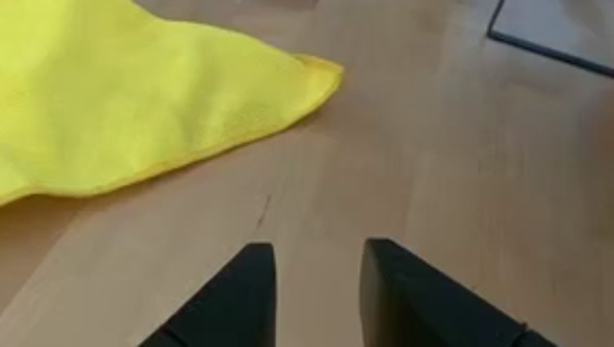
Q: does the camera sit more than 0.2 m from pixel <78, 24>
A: Yep.
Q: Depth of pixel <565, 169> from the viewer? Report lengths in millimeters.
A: 426
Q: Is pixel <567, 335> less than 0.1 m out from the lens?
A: Nope.
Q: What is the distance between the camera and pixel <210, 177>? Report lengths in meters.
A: 0.345
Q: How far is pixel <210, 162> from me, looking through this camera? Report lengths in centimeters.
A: 35.3
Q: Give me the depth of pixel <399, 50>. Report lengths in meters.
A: 0.489
